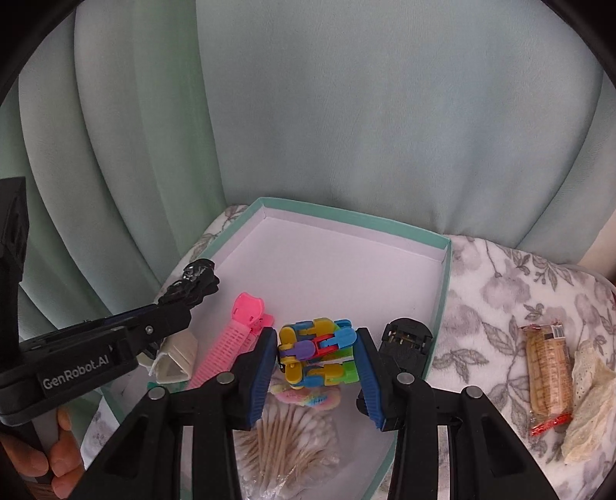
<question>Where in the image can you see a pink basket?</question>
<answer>I don't see the pink basket anywhere in the frame.</answer>
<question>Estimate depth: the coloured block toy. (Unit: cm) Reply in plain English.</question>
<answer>Somewhere near 10.7 cm.</answer>
